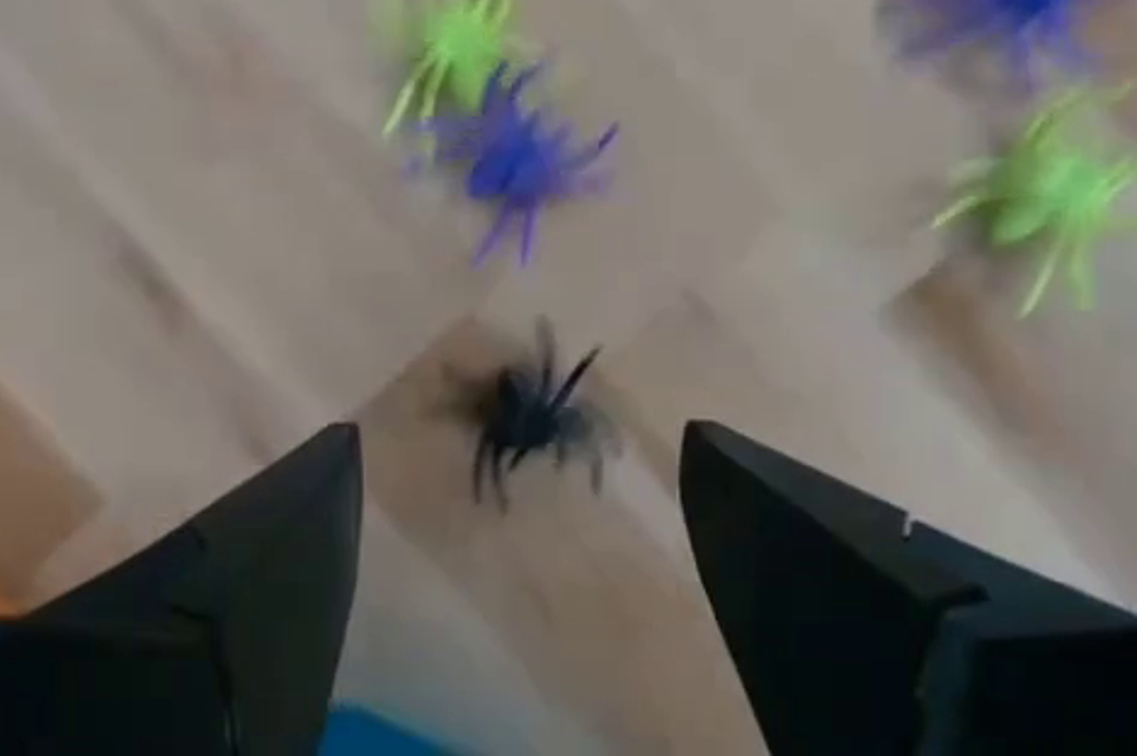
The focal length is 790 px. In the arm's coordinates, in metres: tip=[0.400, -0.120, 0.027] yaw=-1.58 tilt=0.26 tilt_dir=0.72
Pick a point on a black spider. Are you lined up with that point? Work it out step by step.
Black spider: at (527, 413)
Spot straight below the gripper: (550, 392)
Error right in the image: about -0.005 m
Error up in the image: about -0.004 m
Image right, in the arm's axes = (cos(yaw), sin(yaw)) = (cos(-1.58), sin(-1.58)) = (-0.009, -1.000)
Image up, in the arm's axes = (-sin(yaw), cos(yaw)) = (1.000, -0.009)
Move = error right * image right + error up * image up = -0.005 * (-0.009, -1.000) + (-0.004) * (1.000, -0.009) = (-0.004, 0.005) m
New position = tip + move = (0.400, -0.120) + (-0.004, 0.005) = (0.396, -0.115) m
Length of the move = sqrt((-0.004)^2 + 0.005^2) = 0.006 m
Lined up (within 0.02 m)? 0.006 < 0.02, so yes
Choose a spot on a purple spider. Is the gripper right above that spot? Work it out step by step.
Purple spider: at (517, 153)
Spot straight below the gripper: (550, 392)
Error right in the image: about -0.006 m
Error up in the image: about 0.042 m
Image right, in the arm's axes = (cos(yaw), sin(yaw)) = (cos(-1.58), sin(-1.58)) = (-0.009, -1.000)
Image up, in the arm's axes = (-sin(yaw), cos(yaw)) = (1.000, -0.009)
Move = error right * image right + error up * image up = -0.006 * (-0.009, -1.000) + 0.042 * (1.000, -0.009) = (0.042, 0.006) m
New position = tip + move = (0.400, -0.120) + (0.042, 0.006) = (0.442, -0.114) m
Length of the move = sqrt(0.042^2 + 0.006^2) = 0.042 m
Lined up (within 0.02 m)? 0.042 >= 0.02, so no
